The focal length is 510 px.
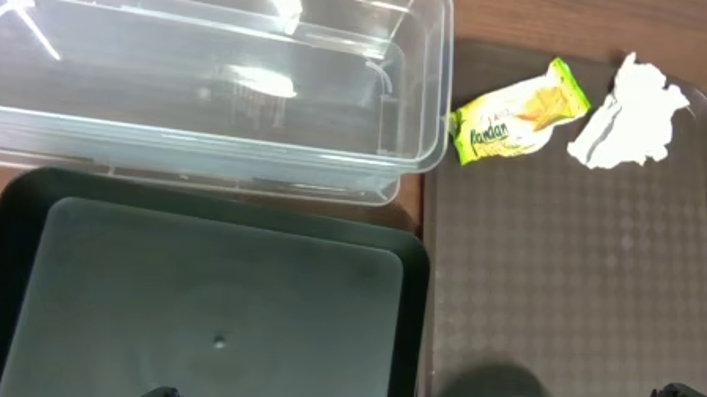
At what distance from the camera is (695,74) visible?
48.4 cm

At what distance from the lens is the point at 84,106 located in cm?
38.8

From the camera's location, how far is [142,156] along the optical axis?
350 millimetres

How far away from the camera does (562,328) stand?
402 millimetres

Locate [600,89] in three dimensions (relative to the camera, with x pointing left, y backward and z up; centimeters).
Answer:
(-22.8, -45.4, 10.1)

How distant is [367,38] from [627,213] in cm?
27.3

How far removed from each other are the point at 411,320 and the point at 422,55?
19.2 cm

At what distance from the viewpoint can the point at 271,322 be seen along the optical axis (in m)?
0.371

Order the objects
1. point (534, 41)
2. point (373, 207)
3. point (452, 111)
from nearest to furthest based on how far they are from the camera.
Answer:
point (373, 207), point (452, 111), point (534, 41)

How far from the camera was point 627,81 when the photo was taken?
440 millimetres

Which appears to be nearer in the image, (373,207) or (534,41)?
(373,207)

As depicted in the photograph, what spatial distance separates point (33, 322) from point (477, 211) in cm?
32.1

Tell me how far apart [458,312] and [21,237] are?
303 millimetres

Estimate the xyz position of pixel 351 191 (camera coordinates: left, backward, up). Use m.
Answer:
(0.000, -0.399, 0.005)

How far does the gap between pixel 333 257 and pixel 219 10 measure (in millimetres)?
204

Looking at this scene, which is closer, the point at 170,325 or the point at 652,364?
the point at 170,325

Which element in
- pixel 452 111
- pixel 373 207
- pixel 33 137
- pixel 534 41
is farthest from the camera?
pixel 534 41

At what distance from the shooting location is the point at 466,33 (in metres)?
0.452

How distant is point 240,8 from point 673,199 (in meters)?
0.409

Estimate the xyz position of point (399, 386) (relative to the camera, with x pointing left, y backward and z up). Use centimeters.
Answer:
(-3.4, -36.7, -13.8)

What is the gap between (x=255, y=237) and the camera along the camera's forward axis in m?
0.383

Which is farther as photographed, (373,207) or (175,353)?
(373,207)

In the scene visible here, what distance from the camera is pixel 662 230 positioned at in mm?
436
